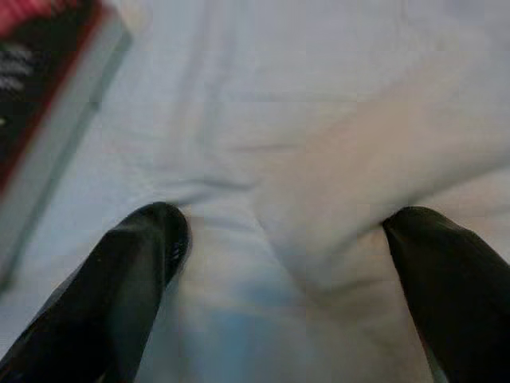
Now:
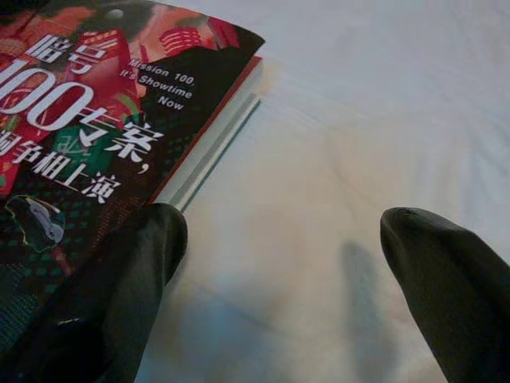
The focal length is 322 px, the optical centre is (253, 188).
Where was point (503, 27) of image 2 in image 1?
out of view
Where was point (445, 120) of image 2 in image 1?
out of view
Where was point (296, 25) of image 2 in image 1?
out of view
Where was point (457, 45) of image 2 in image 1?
out of view
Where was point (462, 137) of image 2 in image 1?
out of view
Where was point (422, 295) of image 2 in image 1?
on the gripper
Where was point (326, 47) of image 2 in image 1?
out of view
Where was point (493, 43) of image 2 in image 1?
out of view
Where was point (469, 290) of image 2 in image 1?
on the gripper
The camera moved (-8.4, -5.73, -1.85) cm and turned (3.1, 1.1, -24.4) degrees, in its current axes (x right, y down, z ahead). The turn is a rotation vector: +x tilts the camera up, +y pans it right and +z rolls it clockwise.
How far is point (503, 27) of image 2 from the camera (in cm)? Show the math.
In image 1: out of view, so can't triangulate
Estimated depth: about 23.1 cm
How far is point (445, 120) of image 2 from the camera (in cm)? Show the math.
In image 1: out of view, so can't triangulate
Estimated depth: about 16.6 cm
